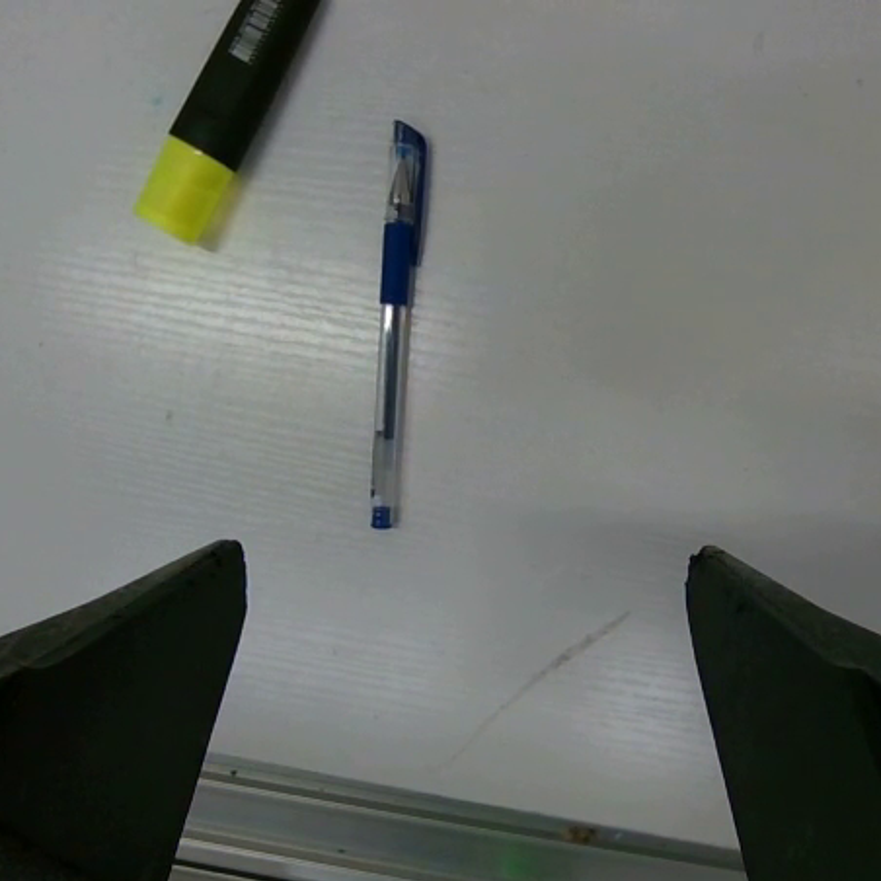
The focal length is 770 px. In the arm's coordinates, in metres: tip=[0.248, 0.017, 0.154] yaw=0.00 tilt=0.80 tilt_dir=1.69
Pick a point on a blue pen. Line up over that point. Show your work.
Blue pen: pixel (392, 322)
Going straight down, the gripper lands at: (523, 485)
Gap right in the picture ≈ -0.049 m
Gap up in the picture ≈ 0.061 m
Picture right, in the arm's axes = (cos(yaw), sin(yaw)) = (cos(0.00), sin(0.00)) = (1.000, 0.000)
Picture up, in the arm's axes = (-sin(yaw), cos(yaw)) = (0.000, 1.000)
Move = gap right × picture right + gap up × picture up = -0.049 × (1.000, 0.000) + 0.061 × (0.000, 1.000) = (-0.049, 0.061) m
Target = tip + move = (0.248, 0.017) + (-0.049, 0.061) = (0.199, 0.078) m
Length of the move = √((-0.049)² + 0.061²) = 0.078 m
Lined up before moving (within 0.02 m)? 0.078 ≥ 0.02, so no
